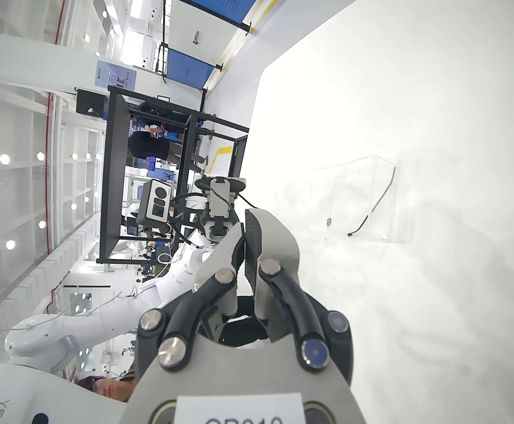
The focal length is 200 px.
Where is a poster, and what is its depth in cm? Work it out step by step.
Position in the image: (109, 74)
Edges: (96, 73), (135, 78)
Span in pixels = √((135 - 96)² + (78 - 73)²) = 39 px
True span ≈ 61.3 cm
Depth = focal length · true span / span in pixels = 200 · 61.3 / 39 = 314.4 cm
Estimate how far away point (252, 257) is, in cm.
10.2
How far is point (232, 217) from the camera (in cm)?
25.8
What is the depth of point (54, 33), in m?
2.72
